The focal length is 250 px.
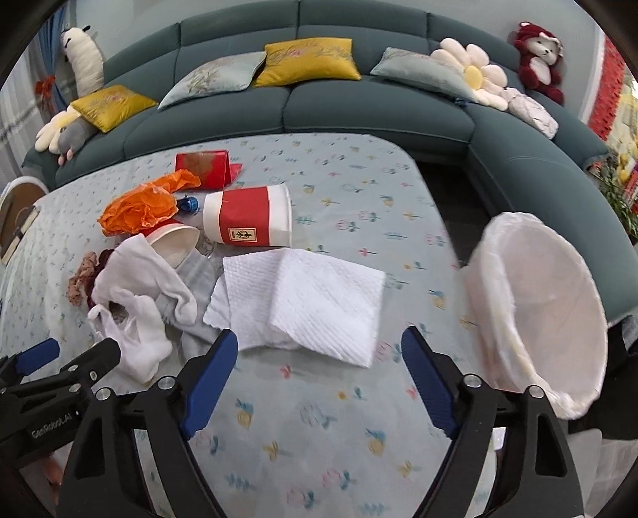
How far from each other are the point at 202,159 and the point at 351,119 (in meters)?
0.59

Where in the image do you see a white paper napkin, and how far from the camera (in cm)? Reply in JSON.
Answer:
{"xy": [303, 302], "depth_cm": 18.0}

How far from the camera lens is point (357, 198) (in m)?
0.29

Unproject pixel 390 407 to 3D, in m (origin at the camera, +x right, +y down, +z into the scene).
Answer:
(0.051, 0.102, 0.156)

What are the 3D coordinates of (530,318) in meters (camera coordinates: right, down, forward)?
(0.358, 0.085, 0.301)

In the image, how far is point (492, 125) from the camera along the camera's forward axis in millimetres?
639

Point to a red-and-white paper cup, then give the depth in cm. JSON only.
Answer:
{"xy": [251, 219], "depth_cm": 21.7}

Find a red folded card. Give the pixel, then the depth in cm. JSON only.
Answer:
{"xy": [207, 167], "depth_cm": 29.0}

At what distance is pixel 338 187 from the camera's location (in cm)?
29.9

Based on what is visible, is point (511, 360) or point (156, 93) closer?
point (511, 360)

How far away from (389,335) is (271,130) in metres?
0.78

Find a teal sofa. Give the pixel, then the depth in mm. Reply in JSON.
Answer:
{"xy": [379, 112], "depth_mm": 683}

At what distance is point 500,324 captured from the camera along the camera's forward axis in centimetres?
15.8

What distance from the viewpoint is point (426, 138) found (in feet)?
2.38

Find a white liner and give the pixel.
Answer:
(538,310)

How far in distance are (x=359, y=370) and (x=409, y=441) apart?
7.0 centimetres

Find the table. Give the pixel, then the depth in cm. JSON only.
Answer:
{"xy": [359, 191], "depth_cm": 29.5}

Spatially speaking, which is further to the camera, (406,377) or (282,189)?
(282,189)

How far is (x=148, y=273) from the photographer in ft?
0.53

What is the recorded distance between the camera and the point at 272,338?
0.615 ft

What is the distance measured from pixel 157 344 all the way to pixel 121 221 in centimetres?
13.0

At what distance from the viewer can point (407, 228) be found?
0.844ft

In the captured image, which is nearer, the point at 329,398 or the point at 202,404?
the point at 202,404
